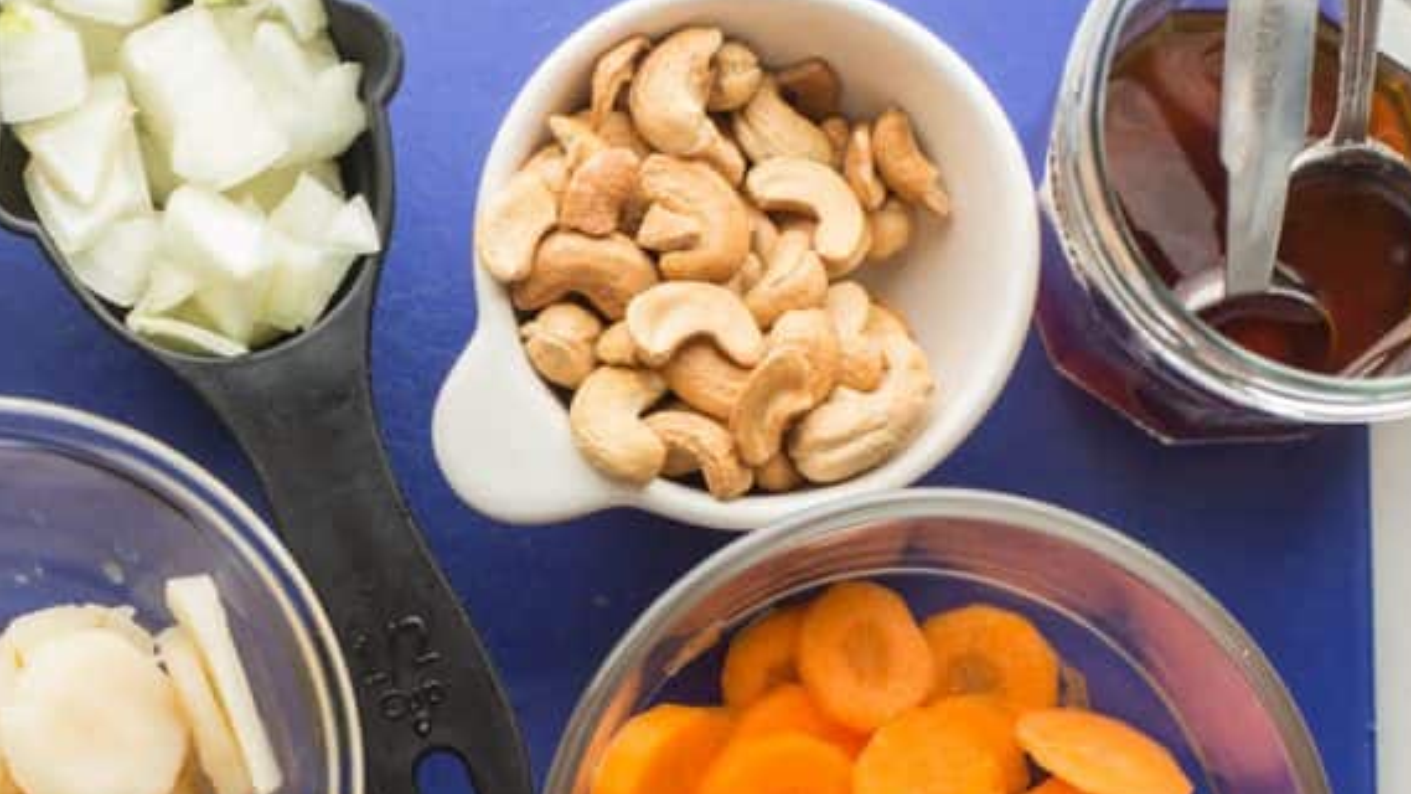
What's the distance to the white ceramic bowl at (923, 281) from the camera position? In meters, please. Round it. Maybe 0.57 meters.
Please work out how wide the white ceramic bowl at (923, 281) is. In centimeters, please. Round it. Somewhere near 9 centimeters.
